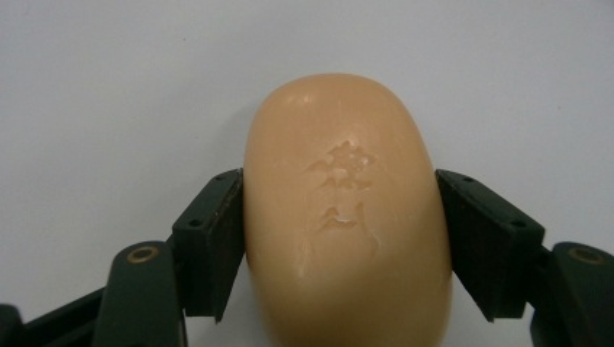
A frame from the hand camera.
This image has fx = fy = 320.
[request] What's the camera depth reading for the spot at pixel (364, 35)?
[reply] 14.9 centimetres
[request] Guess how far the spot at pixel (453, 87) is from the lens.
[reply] 14.0 centimetres
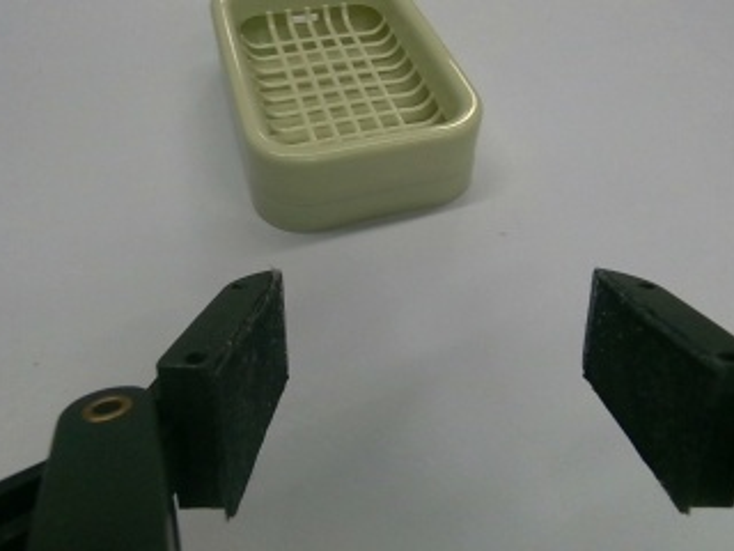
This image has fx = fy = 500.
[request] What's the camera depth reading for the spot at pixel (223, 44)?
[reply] 19.3 centimetres
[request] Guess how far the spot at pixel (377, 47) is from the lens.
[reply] 22.3 centimetres
